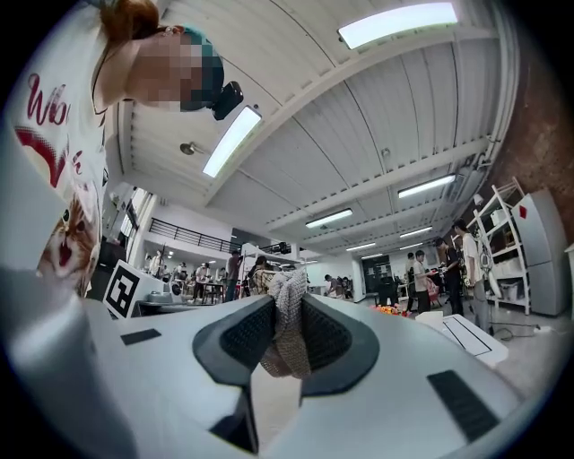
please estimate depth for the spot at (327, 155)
Close to 78.0 inches.
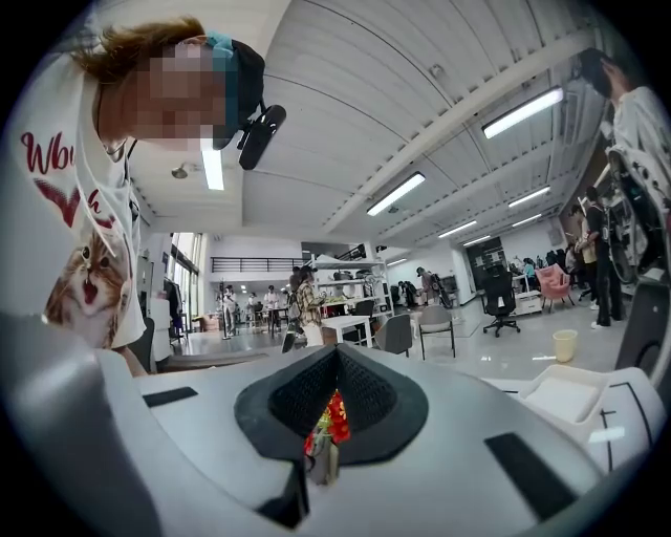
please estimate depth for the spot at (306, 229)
Close to 154.3 inches.
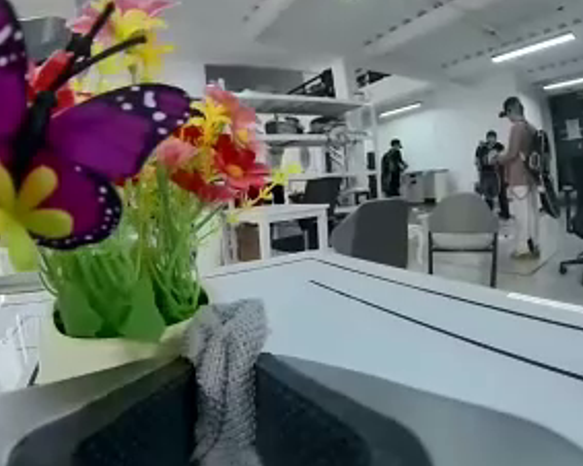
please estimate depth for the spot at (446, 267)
Close to 121.6 inches.
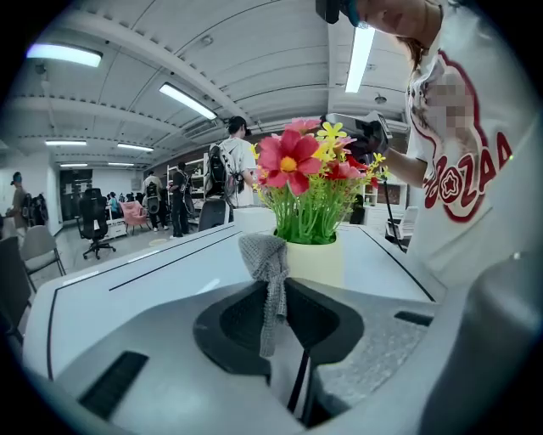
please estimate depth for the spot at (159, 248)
Close to 10.5 inches.
